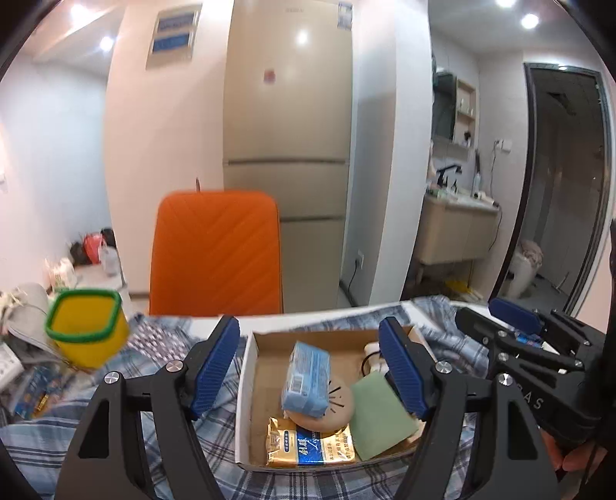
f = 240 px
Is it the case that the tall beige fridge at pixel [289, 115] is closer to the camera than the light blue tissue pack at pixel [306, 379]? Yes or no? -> no
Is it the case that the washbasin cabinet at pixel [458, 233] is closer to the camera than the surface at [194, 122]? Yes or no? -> no
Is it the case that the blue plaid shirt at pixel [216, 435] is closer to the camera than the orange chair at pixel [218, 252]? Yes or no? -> yes
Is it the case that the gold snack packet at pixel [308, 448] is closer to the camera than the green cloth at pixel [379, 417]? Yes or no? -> yes
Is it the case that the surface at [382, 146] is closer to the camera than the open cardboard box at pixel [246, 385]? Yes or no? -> no
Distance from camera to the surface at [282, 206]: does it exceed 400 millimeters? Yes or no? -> yes
